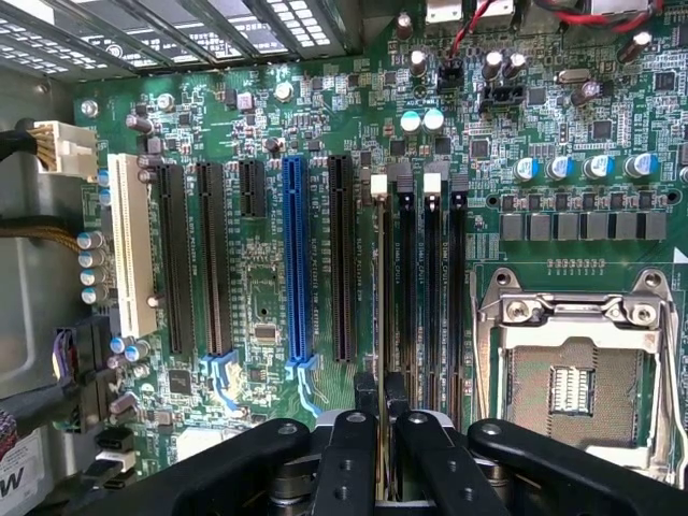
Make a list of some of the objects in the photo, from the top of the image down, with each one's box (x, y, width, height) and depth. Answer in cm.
green computer motherboard: [75, 6, 613, 477], 17.1 cm
white power connector: [34, 120, 64, 60], 19.4 cm
black cable connector: [82, 459, 41, 30], 21.4 cm

